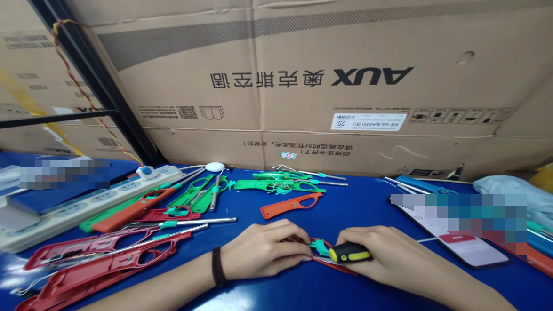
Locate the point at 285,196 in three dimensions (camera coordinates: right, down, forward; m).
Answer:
(0.022, 0.130, 0.357)

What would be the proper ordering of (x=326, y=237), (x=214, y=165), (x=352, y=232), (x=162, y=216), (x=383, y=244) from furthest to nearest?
(x=214, y=165)
(x=162, y=216)
(x=326, y=237)
(x=352, y=232)
(x=383, y=244)

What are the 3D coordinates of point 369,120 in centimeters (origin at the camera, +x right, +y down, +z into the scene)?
(20.6, -10.1, 32.9)

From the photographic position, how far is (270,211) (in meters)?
0.31

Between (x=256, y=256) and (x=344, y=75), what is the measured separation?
1.327 feet

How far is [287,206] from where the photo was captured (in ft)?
1.07

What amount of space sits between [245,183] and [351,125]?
31.9 cm

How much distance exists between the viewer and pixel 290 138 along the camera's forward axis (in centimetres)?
39.4

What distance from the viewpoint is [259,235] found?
204mm

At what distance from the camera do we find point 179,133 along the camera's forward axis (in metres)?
0.44

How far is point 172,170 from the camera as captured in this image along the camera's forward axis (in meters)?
0.44

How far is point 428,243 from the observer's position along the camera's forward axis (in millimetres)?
250

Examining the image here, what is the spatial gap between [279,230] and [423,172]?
45.8 cm

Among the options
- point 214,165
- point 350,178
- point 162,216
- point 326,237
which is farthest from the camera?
point 214,165

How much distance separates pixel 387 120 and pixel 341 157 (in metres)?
0.15

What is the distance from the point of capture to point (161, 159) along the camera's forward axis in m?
0.53

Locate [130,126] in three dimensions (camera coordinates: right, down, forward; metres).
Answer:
(-0.411, -0.105, 0.433)

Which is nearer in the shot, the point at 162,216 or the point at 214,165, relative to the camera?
the point at 162,216

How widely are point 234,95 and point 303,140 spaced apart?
213 mm

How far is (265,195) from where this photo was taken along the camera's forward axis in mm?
361

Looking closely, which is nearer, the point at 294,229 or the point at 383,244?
the point at 383,244

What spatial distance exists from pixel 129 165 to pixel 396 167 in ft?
2.80
